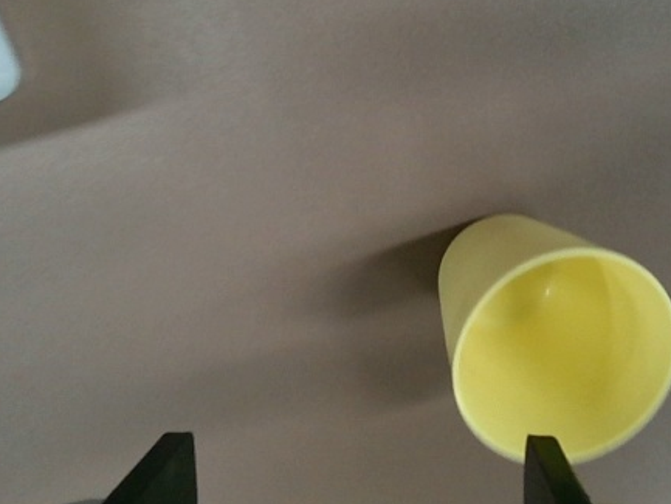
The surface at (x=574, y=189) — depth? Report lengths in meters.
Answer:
0.253
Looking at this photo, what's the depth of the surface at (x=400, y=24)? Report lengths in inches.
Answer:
9.2
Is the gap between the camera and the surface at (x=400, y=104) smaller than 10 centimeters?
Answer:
No.
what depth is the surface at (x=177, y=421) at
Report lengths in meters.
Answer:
0.283
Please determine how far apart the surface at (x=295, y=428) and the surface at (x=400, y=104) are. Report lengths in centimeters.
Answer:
15.6
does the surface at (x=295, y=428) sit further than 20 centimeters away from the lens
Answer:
Yes.
